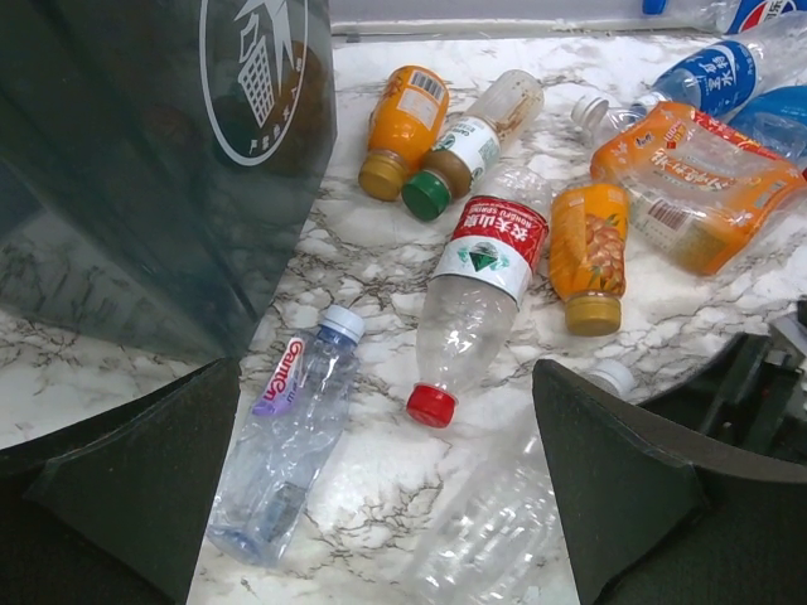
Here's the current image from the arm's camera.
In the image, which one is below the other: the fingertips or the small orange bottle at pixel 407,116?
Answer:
The fingertips appear below the small orange bottle at pixel 407,116 in the image.
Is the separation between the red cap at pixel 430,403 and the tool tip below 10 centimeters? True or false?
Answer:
False.
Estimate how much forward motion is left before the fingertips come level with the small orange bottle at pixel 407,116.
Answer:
32.0 centimeters or so.
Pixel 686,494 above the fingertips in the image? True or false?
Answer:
False.
